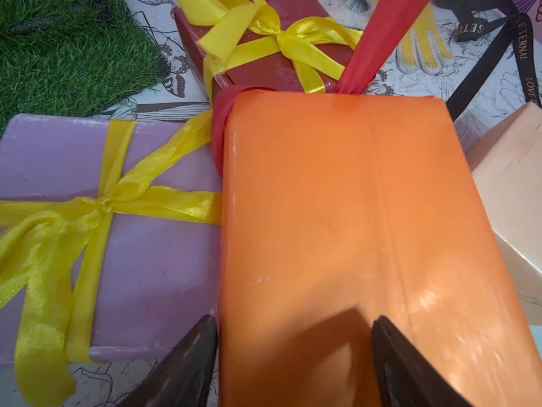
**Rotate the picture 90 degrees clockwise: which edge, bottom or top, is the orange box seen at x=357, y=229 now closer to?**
Bottom.

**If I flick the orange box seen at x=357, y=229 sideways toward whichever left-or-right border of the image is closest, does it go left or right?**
Right.

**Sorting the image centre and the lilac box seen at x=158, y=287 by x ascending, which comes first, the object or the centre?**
The object.

